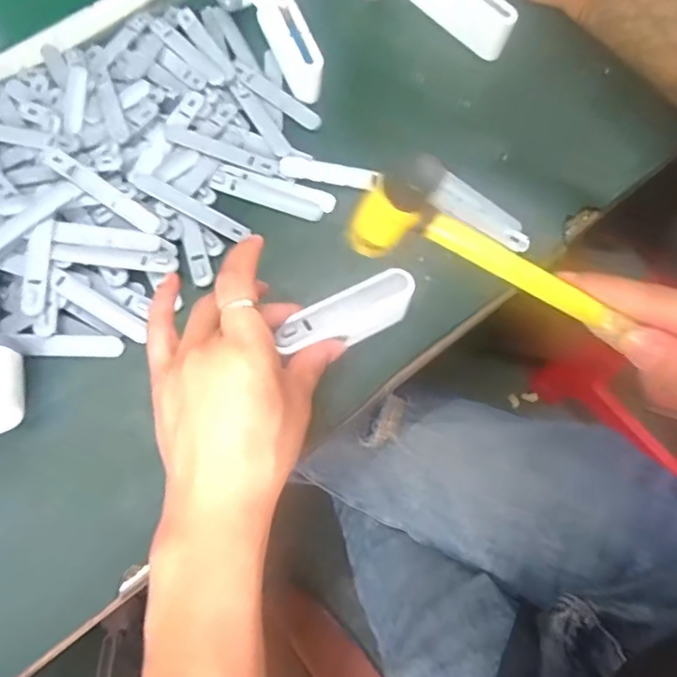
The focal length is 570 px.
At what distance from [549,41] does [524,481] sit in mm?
387

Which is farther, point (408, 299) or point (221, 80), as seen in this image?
point (221, 80)

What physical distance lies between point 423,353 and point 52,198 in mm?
285

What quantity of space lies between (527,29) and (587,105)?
9.6 centimetres

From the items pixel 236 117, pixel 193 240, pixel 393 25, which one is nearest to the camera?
pixel 193 240

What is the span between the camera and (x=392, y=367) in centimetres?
39.3

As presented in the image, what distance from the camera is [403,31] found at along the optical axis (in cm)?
50.8

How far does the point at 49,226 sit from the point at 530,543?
0.429 meters

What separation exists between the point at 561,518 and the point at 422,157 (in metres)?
0.302

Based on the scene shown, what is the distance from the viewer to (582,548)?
0.432m

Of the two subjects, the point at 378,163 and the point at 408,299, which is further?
the point at 378,163

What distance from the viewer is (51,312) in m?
0.388

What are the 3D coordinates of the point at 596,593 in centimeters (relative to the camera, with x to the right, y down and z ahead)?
(19.4, 19.2, 42.6)

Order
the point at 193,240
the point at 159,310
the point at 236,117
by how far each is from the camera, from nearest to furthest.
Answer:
the point at 159,310
the point at 193,240
the point at 236,117

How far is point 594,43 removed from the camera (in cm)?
50.3

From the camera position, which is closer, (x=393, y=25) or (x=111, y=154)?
(x=111, y=154)

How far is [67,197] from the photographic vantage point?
0.406m

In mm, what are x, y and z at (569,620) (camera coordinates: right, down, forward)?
(170, 207, 417)

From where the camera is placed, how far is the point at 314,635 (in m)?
0.801

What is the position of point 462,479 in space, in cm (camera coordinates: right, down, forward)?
(10.0, 11.4, 45.7)

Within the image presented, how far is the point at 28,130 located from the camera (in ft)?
1.449

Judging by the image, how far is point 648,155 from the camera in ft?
1.541

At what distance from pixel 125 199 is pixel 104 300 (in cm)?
7.8
